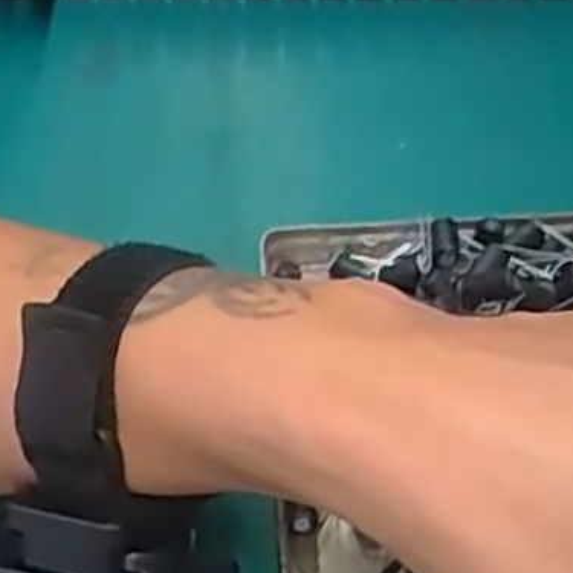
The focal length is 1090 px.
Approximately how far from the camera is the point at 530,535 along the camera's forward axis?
0.681 ft

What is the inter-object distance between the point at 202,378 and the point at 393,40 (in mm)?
256

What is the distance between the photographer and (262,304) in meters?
0.24

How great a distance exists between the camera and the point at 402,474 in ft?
0.70

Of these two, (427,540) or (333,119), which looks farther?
(333,119)

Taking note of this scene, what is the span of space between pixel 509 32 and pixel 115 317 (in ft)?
0.85

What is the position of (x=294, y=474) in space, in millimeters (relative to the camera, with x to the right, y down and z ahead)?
(2, 39, 225)

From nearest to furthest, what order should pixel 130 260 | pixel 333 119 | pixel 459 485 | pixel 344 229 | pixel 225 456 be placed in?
pixel 459 485 < pixel 225 456 < pixel 130 260 < pixel 344 229 < pixel 333 119

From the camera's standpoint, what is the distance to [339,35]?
452 mm

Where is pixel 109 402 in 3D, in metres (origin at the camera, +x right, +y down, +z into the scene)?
(-0.040, 0.026, 0.243)

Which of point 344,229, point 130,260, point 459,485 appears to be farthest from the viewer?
point 344,229

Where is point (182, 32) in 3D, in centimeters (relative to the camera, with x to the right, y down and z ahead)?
(-4.2, -10.2, 44.7)

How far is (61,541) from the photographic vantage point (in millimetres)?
248

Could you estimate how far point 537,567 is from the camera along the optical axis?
20.8cm

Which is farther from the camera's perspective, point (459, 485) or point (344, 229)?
point (344, 229)

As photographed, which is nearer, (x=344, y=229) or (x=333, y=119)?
(x=344, y=229)

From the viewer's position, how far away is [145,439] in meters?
0.24

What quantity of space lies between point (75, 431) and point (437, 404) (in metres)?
0.08

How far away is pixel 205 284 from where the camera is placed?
0.820ft

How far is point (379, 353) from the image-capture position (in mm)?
227

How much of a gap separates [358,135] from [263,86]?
0.149 feet

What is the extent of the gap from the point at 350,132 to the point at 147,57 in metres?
0.09

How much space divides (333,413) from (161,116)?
23.6 cm
